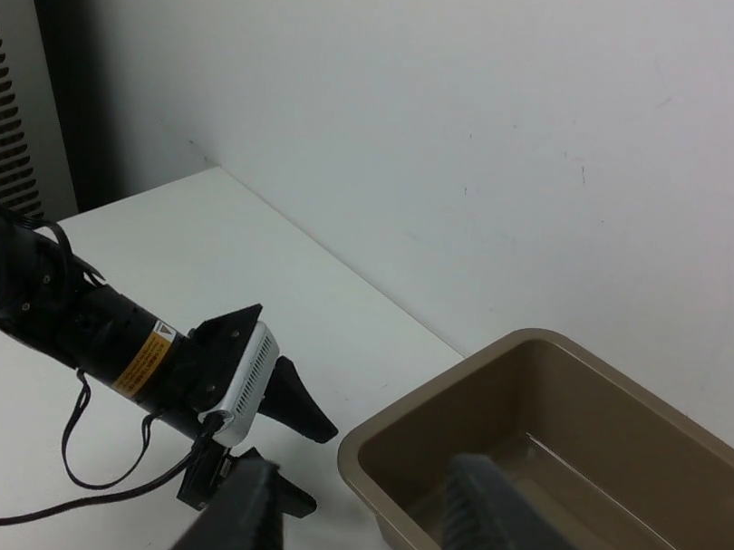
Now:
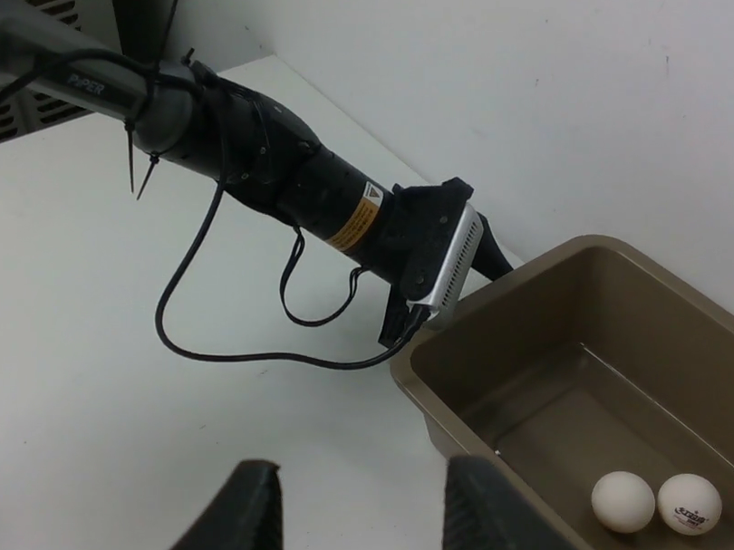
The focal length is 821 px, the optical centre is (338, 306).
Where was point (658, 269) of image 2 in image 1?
[592, 360]
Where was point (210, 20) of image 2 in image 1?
[157, 134]
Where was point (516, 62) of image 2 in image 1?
[446, 169]
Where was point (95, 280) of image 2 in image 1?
[41, 392]
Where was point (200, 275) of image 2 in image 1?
hidden
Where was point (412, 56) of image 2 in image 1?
[350, 165]
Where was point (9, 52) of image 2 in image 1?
moved
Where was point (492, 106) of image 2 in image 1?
[427, 210]
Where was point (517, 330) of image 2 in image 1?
[463, 425]
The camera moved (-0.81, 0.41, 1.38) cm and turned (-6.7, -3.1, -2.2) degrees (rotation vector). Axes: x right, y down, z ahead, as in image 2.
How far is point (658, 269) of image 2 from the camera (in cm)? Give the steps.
Same point in image 1: (592, 360)
Lens distortion: small
Corrected for the turn = (592, 360) rotated by (6.7, 3.1, 2.2) degrees = (641, 275)
Parallax in x = 641 - 658 = -17 px
Pixels from centre = 641 - 338 = 303 px
Depth = (focal length * move right - pixels from centre * move ahead) / parallax = (821 * (-0.81) - 303 * 1.38) / (-17) = (-665.01 - 418.14) / (-17) = -1083.15 / (-17) = 63.7 cm
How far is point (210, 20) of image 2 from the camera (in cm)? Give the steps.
Same point in image 1: (157, 134)
Lens distortion: small
Corrected for the turn = (157, 134) rotated by (6.7, 3.1, 2.2) degrees = (207, 27)
Parallax in y = 27 - 20 = 7 px, too small to triangulate
Estimated depth ≈ 110.1 cm
